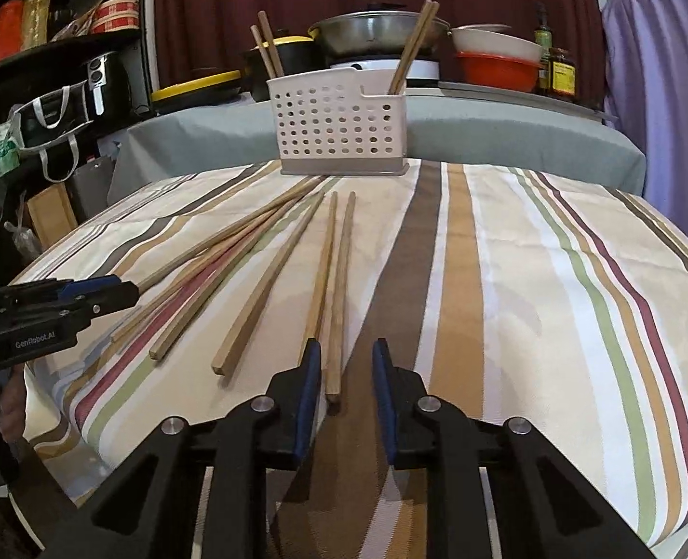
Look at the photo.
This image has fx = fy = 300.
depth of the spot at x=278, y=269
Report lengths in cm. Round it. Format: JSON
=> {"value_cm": 20}
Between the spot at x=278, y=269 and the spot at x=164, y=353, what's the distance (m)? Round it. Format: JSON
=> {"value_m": 0.09}
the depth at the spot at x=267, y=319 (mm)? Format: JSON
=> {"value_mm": 161}
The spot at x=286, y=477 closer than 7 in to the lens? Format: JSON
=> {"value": true}
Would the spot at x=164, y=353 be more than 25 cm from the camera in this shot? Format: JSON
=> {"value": false}
